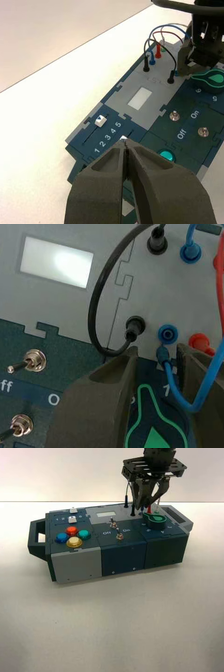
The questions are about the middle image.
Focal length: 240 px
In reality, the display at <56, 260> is 0.025 meters wide.
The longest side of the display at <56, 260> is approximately 0.049 meters.
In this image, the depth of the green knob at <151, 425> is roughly 0.156 meters.
